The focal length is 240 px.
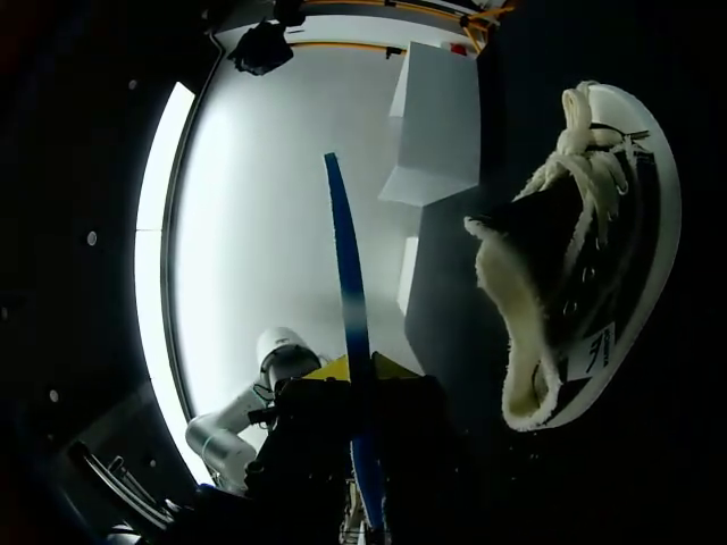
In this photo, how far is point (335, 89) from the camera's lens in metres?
1.37

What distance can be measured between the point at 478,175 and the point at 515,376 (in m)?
0.32

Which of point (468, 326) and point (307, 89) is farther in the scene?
point (307, 89)

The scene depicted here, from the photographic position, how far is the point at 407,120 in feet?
1.07

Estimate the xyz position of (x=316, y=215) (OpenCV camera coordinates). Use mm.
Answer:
(-306, -350, 1484)

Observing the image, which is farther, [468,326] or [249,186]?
[249,186]

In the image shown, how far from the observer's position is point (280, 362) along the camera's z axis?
292mm

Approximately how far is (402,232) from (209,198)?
1.38 m

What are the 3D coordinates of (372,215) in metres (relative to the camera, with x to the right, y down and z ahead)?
(0.048, -0.353, 1.520)

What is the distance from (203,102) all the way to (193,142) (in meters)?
0.40

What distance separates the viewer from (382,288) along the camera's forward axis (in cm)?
159.4

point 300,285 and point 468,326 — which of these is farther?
point 300,285

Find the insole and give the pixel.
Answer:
(347, 285)

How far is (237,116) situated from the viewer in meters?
1.34

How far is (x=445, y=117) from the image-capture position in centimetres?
32.5

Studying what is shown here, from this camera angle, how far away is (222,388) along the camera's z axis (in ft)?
5.12

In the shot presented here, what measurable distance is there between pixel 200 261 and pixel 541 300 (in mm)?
1857

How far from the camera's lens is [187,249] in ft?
4.67
